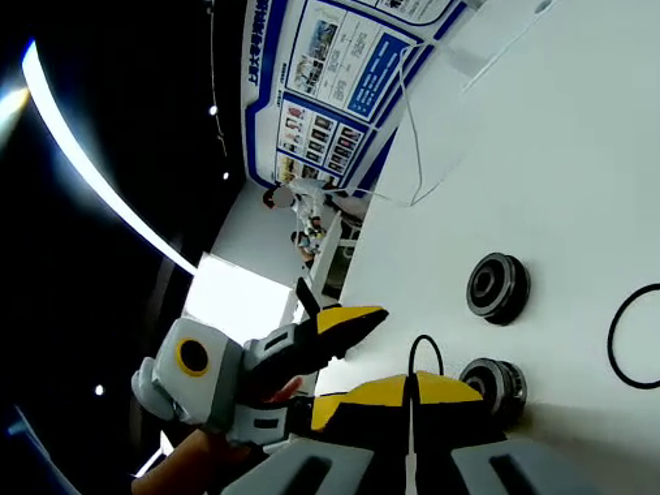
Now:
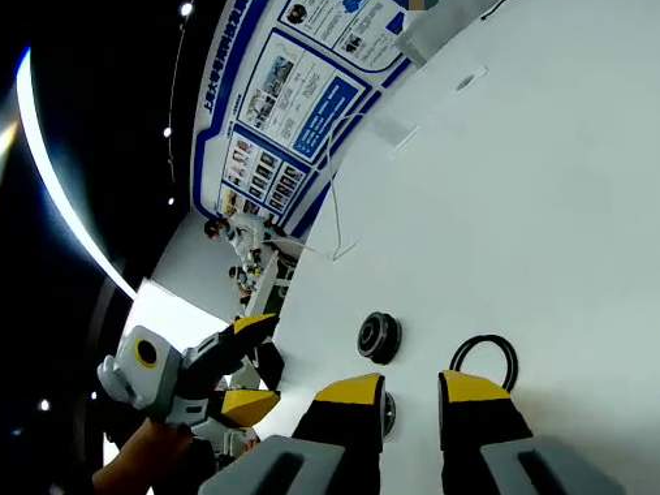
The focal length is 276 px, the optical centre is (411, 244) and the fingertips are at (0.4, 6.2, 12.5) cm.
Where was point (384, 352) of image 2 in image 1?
[510, 308]
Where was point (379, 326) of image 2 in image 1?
[503, 272]
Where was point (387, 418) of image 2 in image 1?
[517, 398]
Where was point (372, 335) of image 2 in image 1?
[494, 285]
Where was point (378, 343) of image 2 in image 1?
[503, 295]
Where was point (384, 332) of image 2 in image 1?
[512, 280]
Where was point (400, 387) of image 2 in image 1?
[531, 355]
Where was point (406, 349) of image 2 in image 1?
[538, 303]
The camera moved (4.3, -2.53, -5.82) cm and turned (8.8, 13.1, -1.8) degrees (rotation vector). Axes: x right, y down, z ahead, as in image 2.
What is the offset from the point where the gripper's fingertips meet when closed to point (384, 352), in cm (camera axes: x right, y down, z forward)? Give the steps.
Match in image 1: (510, 308)
Lens distortion: too large to triangulate
Estimated depth ≈ 21.0 cm
Right of the camera ≈ -2.2 cm
Down from the camera ≈ 8.7 cm
Offset = (right, down, depth) − fingertips = (-2.2, 8.7, 21.0) − (0.4, 6.2, 12.5) = (-2.6, 2.5, 8.5) cm
Between the fingers? no
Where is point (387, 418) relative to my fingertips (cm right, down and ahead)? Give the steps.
Match in image 1: (517, 398)
Lens distortion: too large to triangulate
Estimated depth ≈ 17.1 cm
Right of the camera ≈ -1.8 cm
Down from the camera ≈ 12.6 cm
Offset = (right, down, depth) − fingertips = (-1.8, 12.6, 17.1) − (0.4, 6.2, 12.5) = (-2.2, 6.4, 4.6) cm
Between the fingers? no
